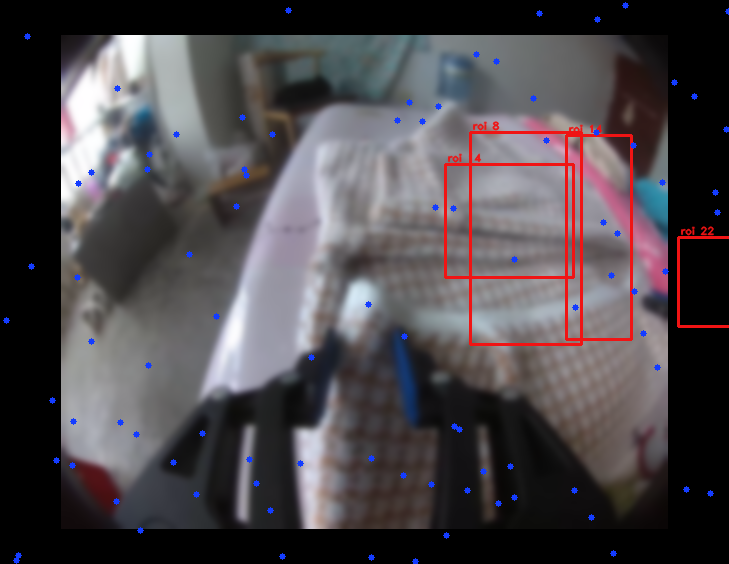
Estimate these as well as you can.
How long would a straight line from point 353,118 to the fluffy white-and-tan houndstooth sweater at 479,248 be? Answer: Roughly 0.41 meters in a straight line.
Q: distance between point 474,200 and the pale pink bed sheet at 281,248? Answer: That's roughly 0.17 meters.
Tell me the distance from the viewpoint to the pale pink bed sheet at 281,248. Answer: 0.19 meters, roughly.
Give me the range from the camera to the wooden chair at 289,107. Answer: About 0.81 meters from the camera.
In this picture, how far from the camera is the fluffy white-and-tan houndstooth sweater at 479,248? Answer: Maybe 0.16 meters.
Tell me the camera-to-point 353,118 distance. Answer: Looks like 0.40 meters.
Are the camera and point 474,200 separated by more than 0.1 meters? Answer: Yes.
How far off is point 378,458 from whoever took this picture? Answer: That's 0.10 meters.
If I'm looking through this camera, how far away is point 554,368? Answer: Estimated at 0.12 meters.
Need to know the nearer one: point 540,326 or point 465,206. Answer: point 540,326
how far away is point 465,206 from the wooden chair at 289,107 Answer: approx 1.05 meters
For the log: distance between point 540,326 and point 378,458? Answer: I'd say 0.14 meters.
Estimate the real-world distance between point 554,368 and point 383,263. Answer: The distance is about 0.15 meters.
